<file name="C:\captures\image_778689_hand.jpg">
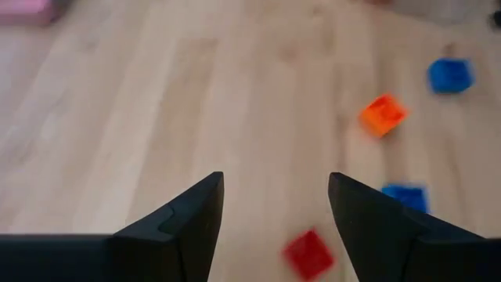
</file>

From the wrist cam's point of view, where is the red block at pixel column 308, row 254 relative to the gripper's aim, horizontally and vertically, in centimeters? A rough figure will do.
Right by 3cm, then down by 9cm
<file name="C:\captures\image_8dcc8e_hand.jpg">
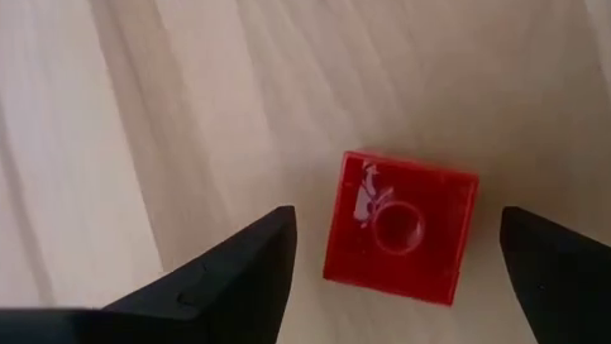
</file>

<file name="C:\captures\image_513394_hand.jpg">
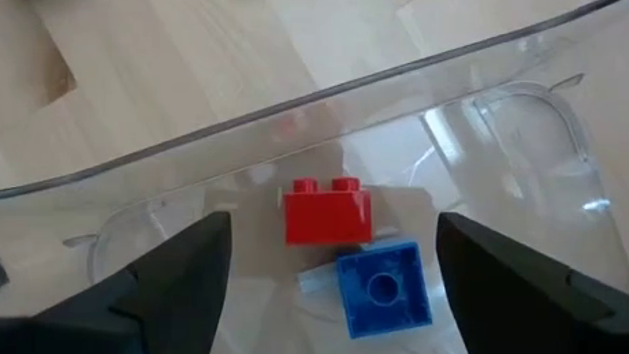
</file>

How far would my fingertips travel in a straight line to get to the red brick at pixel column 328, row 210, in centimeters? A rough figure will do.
About 6cm
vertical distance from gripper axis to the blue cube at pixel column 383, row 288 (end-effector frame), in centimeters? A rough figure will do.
Down by 6cm
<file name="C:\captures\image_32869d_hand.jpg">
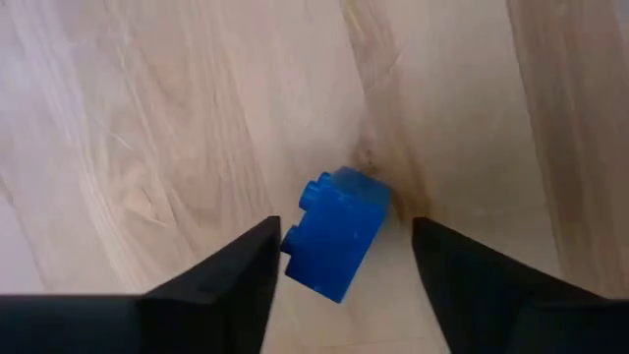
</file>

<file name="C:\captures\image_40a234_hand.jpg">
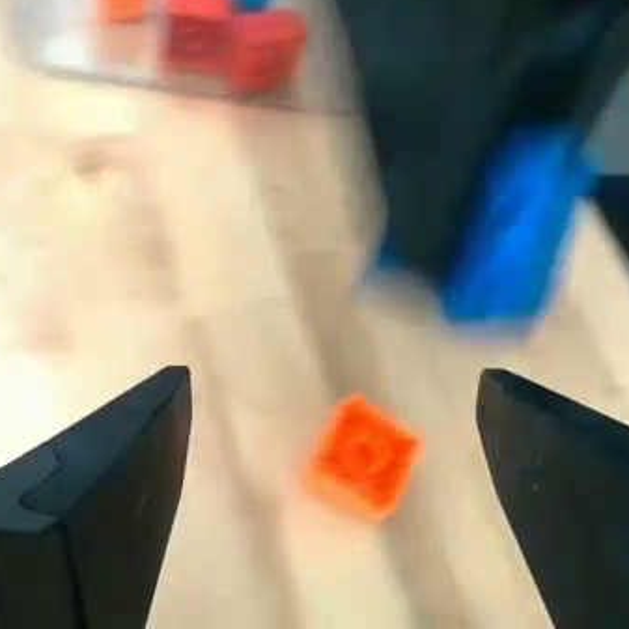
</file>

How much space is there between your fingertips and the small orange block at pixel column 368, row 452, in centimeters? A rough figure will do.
About 11cm
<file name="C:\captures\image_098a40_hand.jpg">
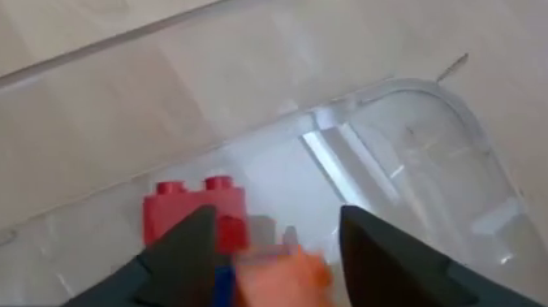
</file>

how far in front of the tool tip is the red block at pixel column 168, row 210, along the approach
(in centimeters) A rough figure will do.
About 2cm
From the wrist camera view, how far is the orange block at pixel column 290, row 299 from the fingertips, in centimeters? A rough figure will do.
About 2cm
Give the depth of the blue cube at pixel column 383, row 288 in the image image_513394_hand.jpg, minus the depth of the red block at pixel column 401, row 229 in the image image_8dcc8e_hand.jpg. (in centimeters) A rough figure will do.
7cm
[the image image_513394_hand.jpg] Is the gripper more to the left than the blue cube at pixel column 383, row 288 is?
Yes
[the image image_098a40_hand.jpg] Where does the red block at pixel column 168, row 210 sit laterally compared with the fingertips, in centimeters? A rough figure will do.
Left by 3cm
